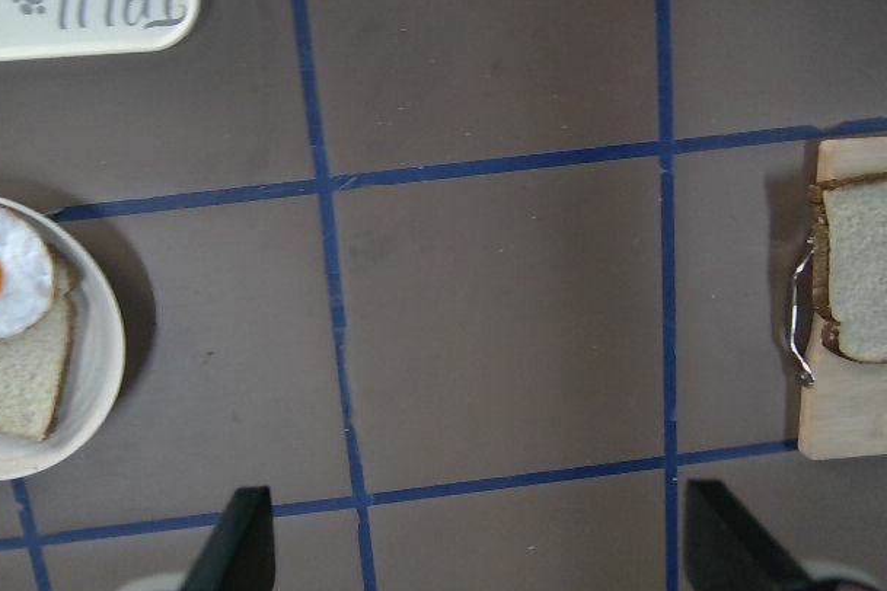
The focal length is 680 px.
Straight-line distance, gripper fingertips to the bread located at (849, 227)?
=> Close to 41.6 cm.
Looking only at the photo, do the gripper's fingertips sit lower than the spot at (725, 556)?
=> No.
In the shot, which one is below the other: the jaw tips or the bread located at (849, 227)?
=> The jaw tips appear below the bread located at (849, 227) in the shot.
